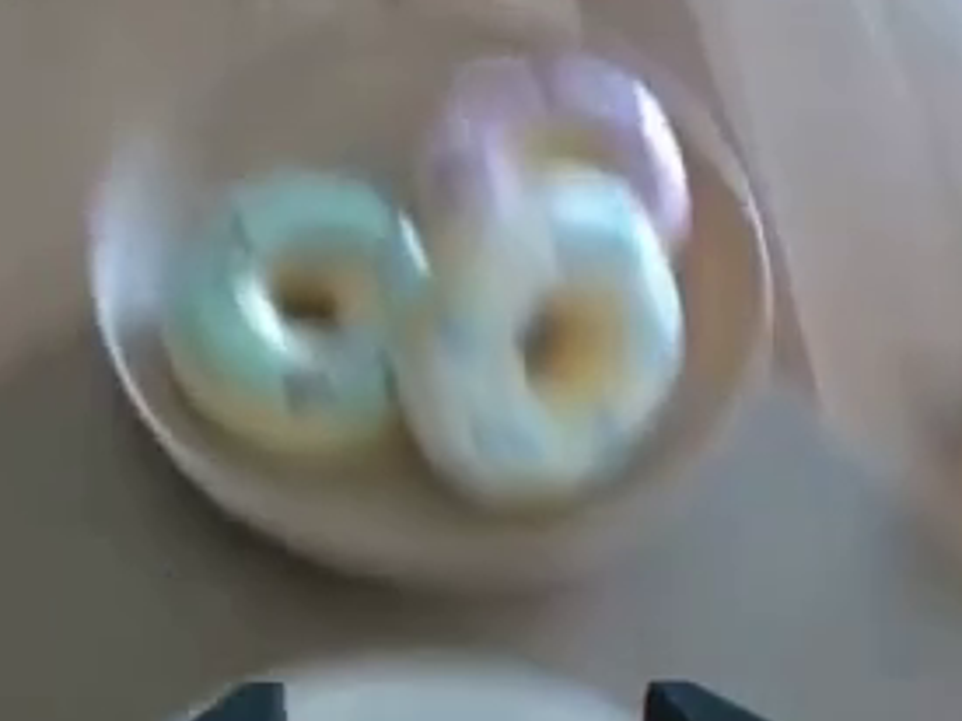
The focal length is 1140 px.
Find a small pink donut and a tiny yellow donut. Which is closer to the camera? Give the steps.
Small pink donut: at (547, 110), depth ~ 35.7 cm
Tiny yellow donut: at (540, 365), depth ~ 30.2 cm
Compare the depths: 30.2 < 35.7
Answer: tiny yellow donut
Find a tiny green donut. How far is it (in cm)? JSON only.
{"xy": [299, 285], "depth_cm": 32.6}
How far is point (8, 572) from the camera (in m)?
0.32
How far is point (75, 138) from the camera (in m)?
0.39
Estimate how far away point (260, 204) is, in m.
0.34
